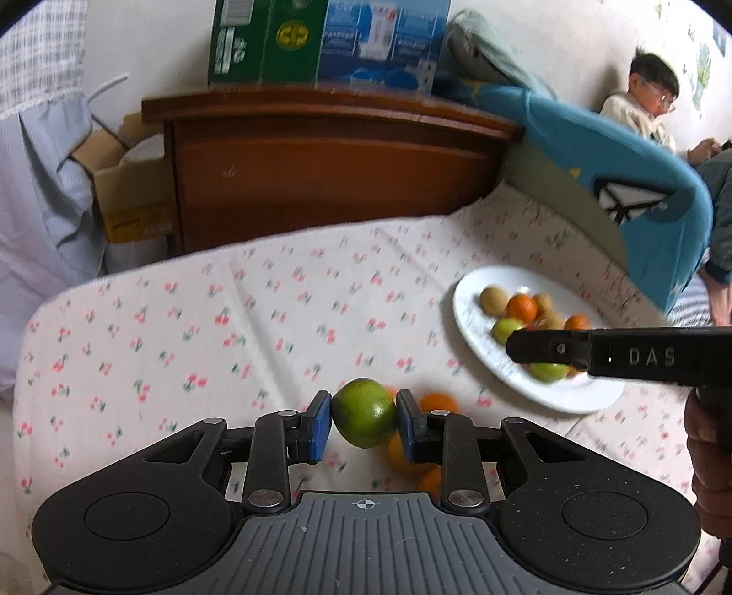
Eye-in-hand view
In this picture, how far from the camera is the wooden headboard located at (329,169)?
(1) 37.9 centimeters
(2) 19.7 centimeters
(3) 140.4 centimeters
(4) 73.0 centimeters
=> (1) 37.9 centimeters
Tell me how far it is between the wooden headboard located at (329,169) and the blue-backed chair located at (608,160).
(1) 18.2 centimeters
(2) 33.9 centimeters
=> (2) 33.9 centimeters
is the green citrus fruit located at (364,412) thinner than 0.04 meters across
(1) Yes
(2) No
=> (1) Yes
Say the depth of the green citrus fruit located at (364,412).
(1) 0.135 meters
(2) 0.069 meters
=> (1) 0.135 meters
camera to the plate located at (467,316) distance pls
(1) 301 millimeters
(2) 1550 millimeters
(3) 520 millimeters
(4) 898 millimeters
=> (1) 301 millimeters
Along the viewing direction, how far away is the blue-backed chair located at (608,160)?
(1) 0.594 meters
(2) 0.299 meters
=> (2) 0.299 meters
